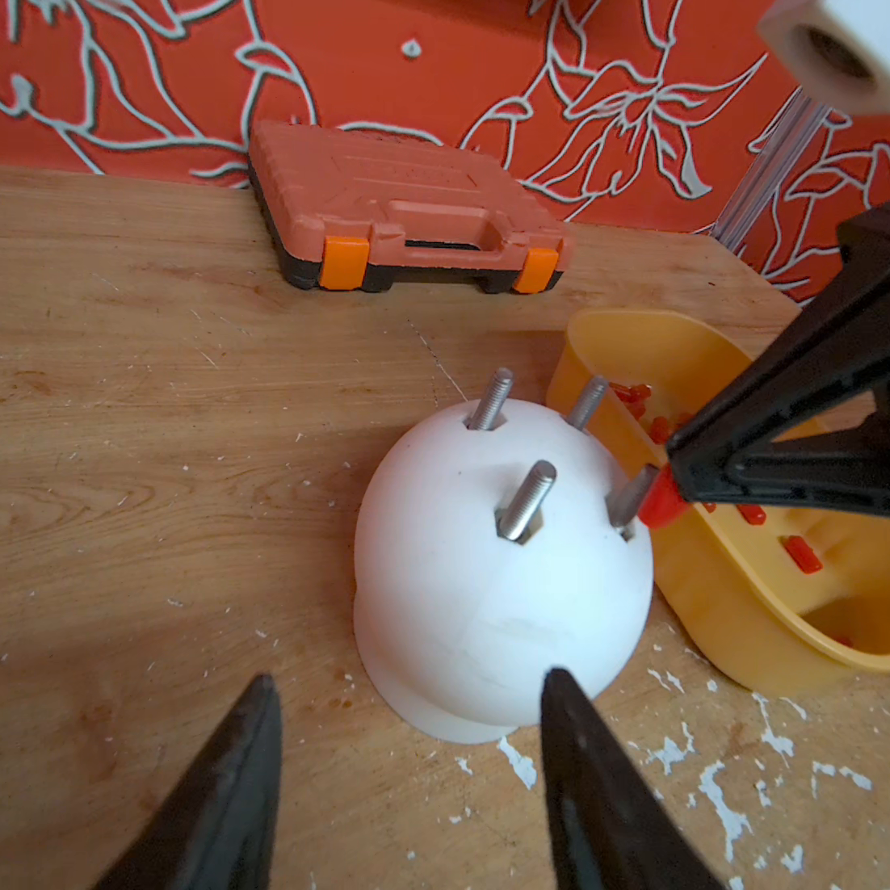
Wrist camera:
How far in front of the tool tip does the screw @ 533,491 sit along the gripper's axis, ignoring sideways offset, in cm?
Roughly 7.0 cm
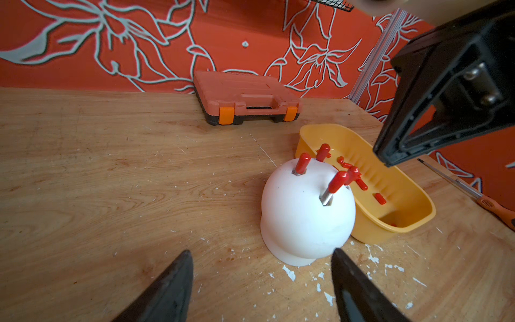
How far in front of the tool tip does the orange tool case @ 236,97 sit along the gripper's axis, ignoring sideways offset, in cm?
Roughly 38.1 cm
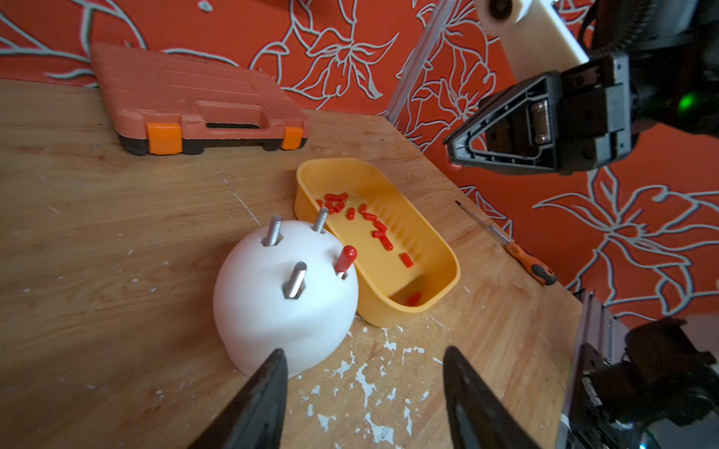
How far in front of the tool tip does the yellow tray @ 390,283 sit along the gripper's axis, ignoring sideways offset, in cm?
Roughly 21.8 cm
